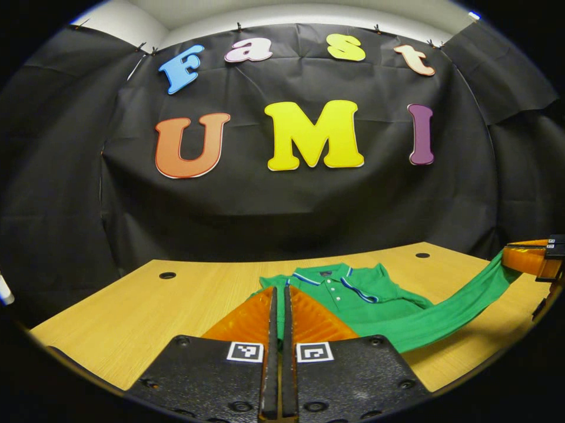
Input: How far off is the surface at [272, 210] from whoever took this picture? [centimetres]
Output: 60.0 centimeters
Input: How far back from the lens is the surface at [304, 93]? [centimetres]
Output: 57.4 centimeters
Input: The surface at [149, 257] — depth? [centimetres]
Output: 62.0 centimeters
Input: Please determine how far apart the surface at [352, 207] and the surface at [272, 210] are. [centimetres]
Output: 26.7 centimeters
Input: How far away does the surface at [352, 207] sit from the point where this was shot? [centimetres]
Output: 60.6 centimeters
Input: The surface at [211, 227] is how far from the camera? [centimetres]
Output: 61.3 centimeters
Input: Based on this photo, what's the distance between the surface at [211, 227] and the surface at [225, 127]? [centimetres]
Output: 40.5 centimeters
